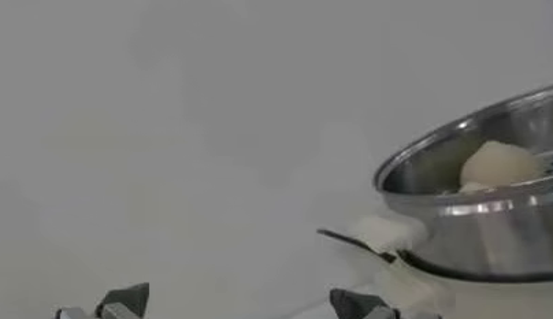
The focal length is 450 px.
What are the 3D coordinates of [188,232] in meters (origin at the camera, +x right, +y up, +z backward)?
(-0.133, -0.108, -0.660)

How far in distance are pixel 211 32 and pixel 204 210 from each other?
0.842ft

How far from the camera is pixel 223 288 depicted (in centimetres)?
68.5

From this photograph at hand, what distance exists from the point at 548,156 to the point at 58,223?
61.4 cm

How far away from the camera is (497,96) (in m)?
0.753

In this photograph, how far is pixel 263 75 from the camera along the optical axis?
2.195 feet

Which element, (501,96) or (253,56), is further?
(501,96)

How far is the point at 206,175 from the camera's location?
0.659 metres

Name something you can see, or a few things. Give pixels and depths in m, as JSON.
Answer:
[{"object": "bun", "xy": [503, 163], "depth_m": 0.489}, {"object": "steamer", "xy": [544, 229], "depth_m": 0.337}]

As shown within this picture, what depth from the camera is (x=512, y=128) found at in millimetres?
551

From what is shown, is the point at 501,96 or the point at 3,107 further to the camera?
the point at 501,96

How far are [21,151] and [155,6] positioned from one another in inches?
10.73

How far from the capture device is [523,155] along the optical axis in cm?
49.9

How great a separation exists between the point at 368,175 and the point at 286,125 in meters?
0.156

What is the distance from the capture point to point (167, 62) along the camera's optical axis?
2.064 ft

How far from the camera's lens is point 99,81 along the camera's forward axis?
60.4cm

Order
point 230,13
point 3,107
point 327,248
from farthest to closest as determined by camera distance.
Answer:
1. point 327,248
2. point 230,13
3. point 3,107

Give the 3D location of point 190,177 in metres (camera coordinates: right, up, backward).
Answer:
(-0.127, -0.026, -0.653)
